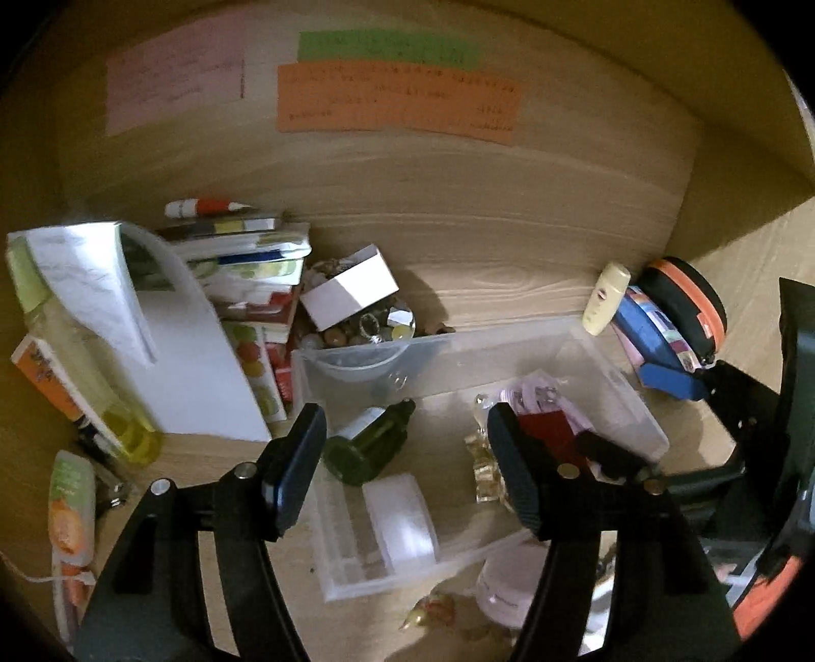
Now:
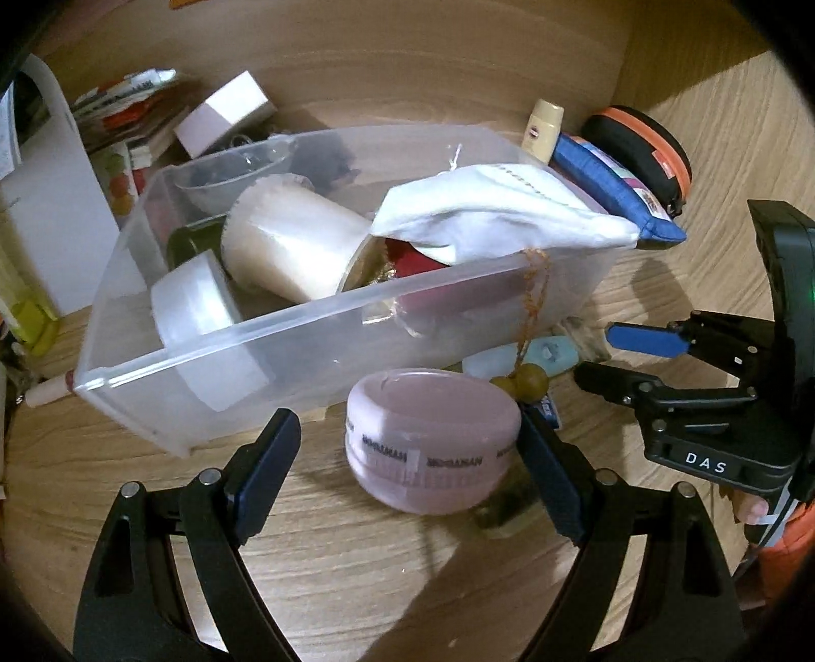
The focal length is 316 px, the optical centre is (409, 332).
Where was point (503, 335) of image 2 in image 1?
hidden
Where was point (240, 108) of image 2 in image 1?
[371, 292]
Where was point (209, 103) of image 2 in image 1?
[339, 281]
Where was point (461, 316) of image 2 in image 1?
hidden
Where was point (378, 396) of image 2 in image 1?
[515, 577]
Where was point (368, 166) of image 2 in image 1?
[480, 358]
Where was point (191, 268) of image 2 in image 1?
[392, 505]
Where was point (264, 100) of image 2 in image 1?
[396, 288]
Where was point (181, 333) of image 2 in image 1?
[397, 554]
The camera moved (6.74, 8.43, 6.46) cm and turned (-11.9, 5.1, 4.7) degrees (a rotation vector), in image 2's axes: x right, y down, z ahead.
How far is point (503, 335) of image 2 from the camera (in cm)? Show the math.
Match in image 1: hidden, so can't triangulate
Depth by eye ≈ 16.2 cm
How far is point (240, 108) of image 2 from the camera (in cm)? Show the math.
Match in image 1: (371, 292)
Lens distortion: too large to triangulate
Depth by eye ≈ 15.7 cm
